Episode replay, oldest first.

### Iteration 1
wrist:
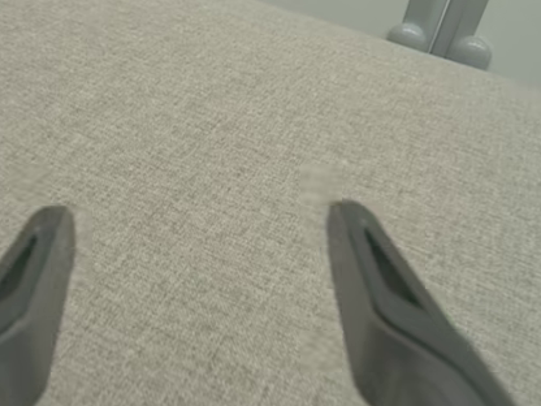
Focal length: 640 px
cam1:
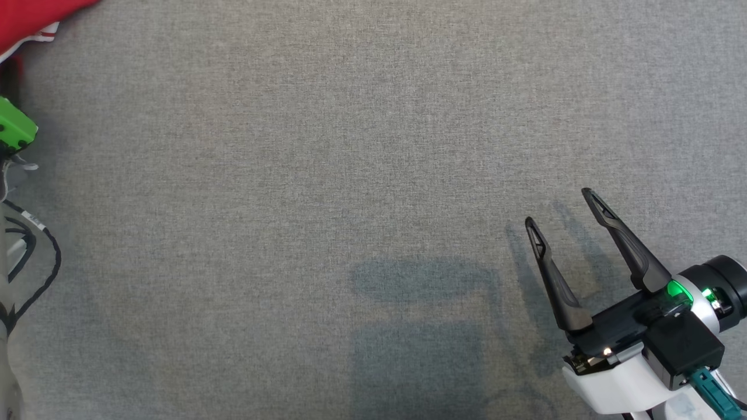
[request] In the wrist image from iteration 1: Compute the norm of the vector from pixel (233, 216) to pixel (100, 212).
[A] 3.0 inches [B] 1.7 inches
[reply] [B]
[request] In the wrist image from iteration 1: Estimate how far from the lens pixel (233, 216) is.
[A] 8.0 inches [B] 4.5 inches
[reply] [A]

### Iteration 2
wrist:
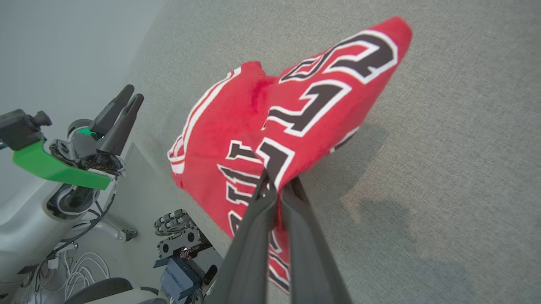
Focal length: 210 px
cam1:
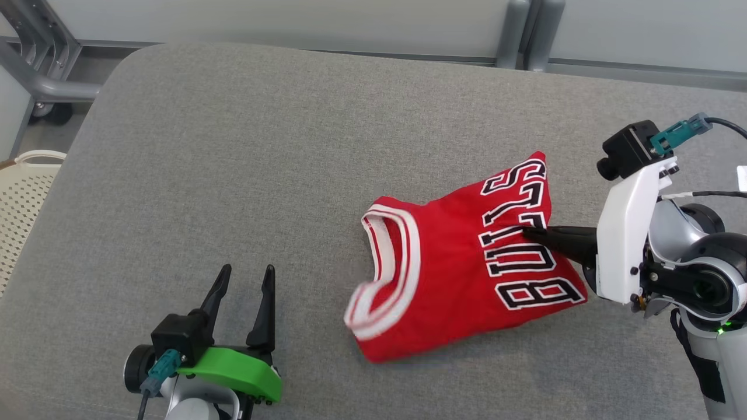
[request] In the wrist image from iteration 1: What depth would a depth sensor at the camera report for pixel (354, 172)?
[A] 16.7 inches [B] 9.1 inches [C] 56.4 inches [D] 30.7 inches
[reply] [B]
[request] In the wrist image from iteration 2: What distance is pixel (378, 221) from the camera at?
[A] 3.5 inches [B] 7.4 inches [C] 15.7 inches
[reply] [B]
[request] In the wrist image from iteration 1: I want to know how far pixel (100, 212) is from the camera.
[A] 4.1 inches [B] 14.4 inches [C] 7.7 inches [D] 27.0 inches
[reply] [C]
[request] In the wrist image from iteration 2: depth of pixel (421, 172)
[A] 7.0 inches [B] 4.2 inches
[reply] [A]
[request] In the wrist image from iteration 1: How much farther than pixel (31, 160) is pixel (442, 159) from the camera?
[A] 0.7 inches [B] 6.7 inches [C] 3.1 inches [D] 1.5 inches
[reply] [D]
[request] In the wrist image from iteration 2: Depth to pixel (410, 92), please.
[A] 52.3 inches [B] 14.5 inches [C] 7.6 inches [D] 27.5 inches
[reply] [C]
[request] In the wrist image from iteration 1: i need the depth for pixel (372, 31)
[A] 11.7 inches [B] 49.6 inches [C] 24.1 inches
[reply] [C]
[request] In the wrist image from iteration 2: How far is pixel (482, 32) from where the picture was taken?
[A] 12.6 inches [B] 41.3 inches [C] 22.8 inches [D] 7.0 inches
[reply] [D]
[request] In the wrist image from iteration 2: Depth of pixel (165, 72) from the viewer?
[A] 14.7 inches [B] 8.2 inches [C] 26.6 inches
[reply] [A]
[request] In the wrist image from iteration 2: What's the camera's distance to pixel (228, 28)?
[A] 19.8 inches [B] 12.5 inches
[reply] [B]
